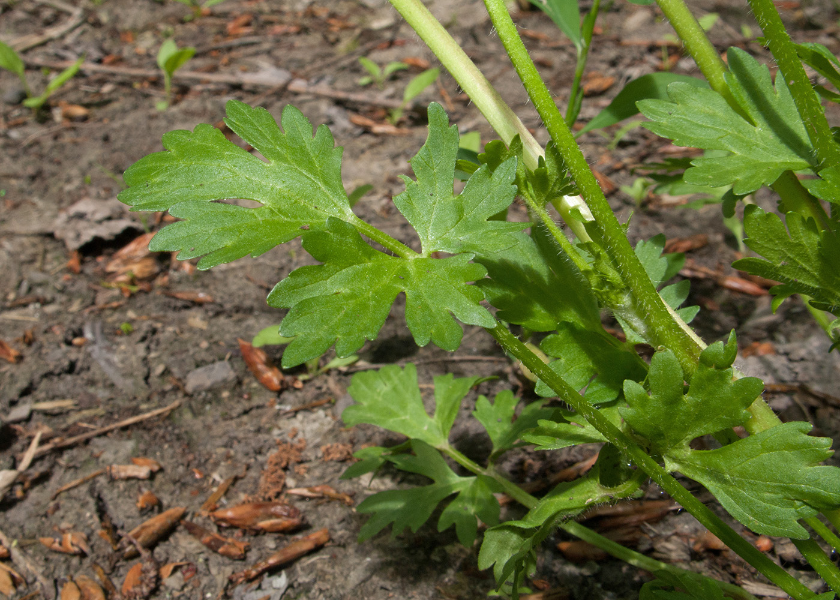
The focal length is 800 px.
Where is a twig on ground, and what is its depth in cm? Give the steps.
Position in the image: (157, 74)
Edge pixels: (26, 61), (288, 79)
Span in pixels = √((288 - 26)² + (79 - 61)²) = 263 px
Actual span ≈ 9.7 cm
Distance = focal length × actual span / span in pixels = 800 × 9.7 / 263 = 29.5 cm
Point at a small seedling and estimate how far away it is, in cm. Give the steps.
Position in the image: (310, 364)
Edge pixels: (254, 335), (351, 364)
Span in pixels = √((351 - 254)² + (364 - 335)²) = 101 px
Actual span ≈ 2.5 cm
Distance = focal length × actual span / span in pixels = 800 × 2.5 / 101 = 19.8 cm
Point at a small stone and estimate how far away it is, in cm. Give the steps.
Position in the image: (210, 377)
Edge pixels: (184, 385), (233, 369)
Span in pixels = √((233 - 184)² + (385 - 369)²) = 52 px
Actual span ≈ 1.3 cm
Distance = focal length × actual span / span in pixels = 800 × 1.3 / 52 = 20.0 cm
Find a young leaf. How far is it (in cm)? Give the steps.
Position in the image: (240, 176)
Edge pixels: (123, 201), (339, 169)
Span in pixels = √((339 - 123)² + (201 - 169)²) = 218 px
Actual span ≈ 3.7 cm
Distance = focal length × actual span / span in pixels = 800 × 3.7 / 218 = 13.6 cm
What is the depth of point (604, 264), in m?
0.132
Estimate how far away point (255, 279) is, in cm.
22.6
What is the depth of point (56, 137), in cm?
27.2
